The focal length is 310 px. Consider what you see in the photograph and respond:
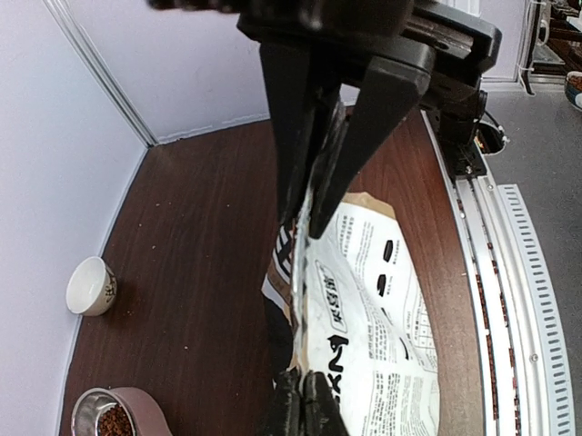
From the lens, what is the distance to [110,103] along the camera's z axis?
0.664 metres

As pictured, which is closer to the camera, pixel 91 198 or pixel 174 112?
pixel 91 198

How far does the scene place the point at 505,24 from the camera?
0.456 m

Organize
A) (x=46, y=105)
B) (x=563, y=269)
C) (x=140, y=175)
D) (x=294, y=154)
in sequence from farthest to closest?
(x=140, y=175)
(x=46, y=105)
(x=563, y=269)
(x=294, y=154)

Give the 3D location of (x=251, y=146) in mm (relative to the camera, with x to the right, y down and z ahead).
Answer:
(-104, -176, 643)

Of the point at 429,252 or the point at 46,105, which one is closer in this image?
the point at 429,252

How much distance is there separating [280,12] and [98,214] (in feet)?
2.336

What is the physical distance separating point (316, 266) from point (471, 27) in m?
0.131

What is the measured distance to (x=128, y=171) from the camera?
0.732m

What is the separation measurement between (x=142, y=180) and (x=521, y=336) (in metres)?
0.827

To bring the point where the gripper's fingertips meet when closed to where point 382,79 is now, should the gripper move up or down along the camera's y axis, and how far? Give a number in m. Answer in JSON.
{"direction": "up", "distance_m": 0.100}

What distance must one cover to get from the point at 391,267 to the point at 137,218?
57.9 centimetres

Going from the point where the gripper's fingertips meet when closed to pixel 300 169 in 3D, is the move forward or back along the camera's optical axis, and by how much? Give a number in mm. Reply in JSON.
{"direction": "forward", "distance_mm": 26}

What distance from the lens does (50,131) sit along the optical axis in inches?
19.21

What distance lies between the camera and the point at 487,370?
0.303 m

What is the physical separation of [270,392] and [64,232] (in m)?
0.531

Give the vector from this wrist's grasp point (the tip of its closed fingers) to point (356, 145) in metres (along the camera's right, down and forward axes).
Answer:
(0.019, -0.082, 0.012)

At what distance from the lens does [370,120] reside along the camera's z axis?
98mm

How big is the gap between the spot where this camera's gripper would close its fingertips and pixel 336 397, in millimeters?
47

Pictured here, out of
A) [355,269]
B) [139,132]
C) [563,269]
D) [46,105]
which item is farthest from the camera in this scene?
[139,132]

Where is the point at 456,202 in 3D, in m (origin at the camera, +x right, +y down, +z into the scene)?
(0.252, -0.041, 0.445)

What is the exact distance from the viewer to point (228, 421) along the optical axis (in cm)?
34.8

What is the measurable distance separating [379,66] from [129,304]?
0.565m

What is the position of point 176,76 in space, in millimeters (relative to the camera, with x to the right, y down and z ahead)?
(-301, -371, 651)

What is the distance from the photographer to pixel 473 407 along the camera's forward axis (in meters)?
0.285

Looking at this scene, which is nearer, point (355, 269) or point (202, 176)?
point (355, 269)

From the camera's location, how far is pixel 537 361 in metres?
0.284
